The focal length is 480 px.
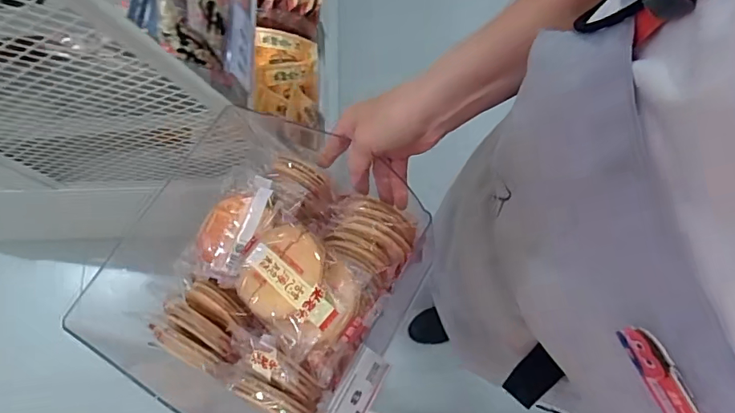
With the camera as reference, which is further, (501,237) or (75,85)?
(75,85)

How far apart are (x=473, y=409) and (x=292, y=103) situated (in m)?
0.883

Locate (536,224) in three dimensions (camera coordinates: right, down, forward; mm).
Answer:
(112, 12, 320)

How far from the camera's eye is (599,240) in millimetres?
262

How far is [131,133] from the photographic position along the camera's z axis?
0.694 m

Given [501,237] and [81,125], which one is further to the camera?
[81,125]

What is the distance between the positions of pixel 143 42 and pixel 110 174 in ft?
1.415

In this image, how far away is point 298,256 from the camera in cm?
41.3

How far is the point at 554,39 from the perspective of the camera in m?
0.298

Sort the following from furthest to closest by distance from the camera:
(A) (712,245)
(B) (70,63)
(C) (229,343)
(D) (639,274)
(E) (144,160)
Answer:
(E) (144,160), (B) (70,63), (C) (229,343), (D) (639,274), (A) (712,245)

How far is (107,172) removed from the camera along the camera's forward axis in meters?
0.828

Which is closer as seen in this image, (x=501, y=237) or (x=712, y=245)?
(x=712, y=245)

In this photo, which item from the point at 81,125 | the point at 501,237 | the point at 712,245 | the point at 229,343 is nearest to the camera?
the point at 712,245

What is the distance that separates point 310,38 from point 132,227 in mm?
756

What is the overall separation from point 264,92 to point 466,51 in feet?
1.450

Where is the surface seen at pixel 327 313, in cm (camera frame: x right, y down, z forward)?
(-3.2, 8.7, 39.3)

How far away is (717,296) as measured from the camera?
0.213 metres

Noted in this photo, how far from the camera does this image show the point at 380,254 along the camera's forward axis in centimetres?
44.1

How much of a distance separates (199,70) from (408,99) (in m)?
0.298

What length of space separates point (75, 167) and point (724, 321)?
873mm

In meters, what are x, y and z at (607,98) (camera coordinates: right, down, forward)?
(0.119, -0.053, 0.237)

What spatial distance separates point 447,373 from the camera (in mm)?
1222

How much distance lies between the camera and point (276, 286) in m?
0.407
